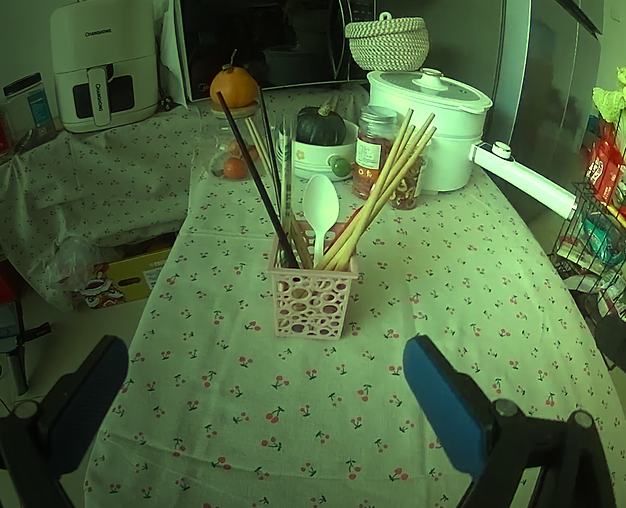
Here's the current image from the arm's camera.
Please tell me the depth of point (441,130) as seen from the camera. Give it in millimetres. 462
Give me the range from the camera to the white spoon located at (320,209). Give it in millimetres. 309
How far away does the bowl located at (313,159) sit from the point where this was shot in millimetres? 517
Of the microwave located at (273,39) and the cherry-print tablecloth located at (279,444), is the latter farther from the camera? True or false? False
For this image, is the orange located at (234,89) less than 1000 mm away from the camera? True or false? True
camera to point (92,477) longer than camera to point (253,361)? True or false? False
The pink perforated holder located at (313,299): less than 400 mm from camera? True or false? True
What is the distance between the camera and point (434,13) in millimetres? 630
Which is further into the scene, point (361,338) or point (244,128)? point (244,128)
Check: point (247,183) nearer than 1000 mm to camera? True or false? True
